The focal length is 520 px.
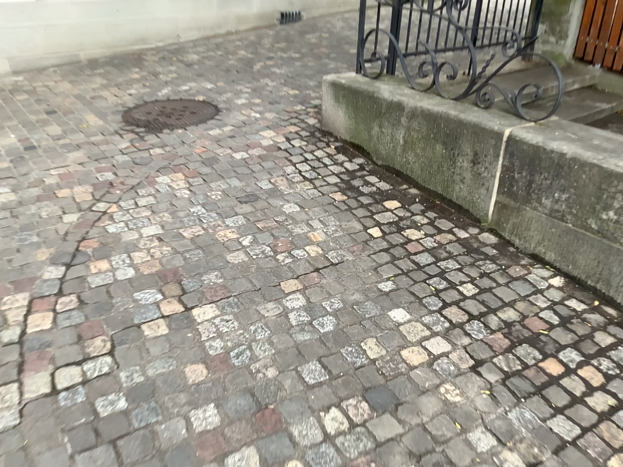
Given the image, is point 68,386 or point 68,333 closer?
point 68,386

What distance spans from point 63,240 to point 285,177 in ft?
4.36

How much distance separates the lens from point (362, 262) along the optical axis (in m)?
2.49

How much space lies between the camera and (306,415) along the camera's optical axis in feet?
5.55

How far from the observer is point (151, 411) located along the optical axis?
1.67 m

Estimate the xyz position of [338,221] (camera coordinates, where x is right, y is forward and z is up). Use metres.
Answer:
(0.17, 2.81, 0.07)

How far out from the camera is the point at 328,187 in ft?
10.3

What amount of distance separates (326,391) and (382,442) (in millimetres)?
262

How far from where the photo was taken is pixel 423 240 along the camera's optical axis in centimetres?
268

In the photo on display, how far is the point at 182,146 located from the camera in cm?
361

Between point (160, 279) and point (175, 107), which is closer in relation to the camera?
point (160, 279)

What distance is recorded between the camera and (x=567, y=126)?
2600mm

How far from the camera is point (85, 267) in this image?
7.68 ft

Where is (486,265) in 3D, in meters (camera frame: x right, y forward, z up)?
(0.88, 2.53, -0.15)

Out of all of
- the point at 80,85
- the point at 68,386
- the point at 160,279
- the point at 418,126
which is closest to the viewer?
the point at 68,386

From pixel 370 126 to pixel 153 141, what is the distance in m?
1.53

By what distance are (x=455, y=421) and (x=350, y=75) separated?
2631mm

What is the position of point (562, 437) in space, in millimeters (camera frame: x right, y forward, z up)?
(829, 1671, -662)

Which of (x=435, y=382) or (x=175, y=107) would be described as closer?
(x=435, y=382)

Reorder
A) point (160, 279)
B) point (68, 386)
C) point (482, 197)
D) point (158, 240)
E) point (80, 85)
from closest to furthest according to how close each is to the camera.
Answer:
point (68, 386) → point (160, 279) → point (158, 240) → point (482, 197) → point (80, 85)

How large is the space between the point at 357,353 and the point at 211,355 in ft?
1.80

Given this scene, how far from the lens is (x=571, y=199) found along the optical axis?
233 centimetres

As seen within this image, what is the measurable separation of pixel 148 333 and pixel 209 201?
1.11 m
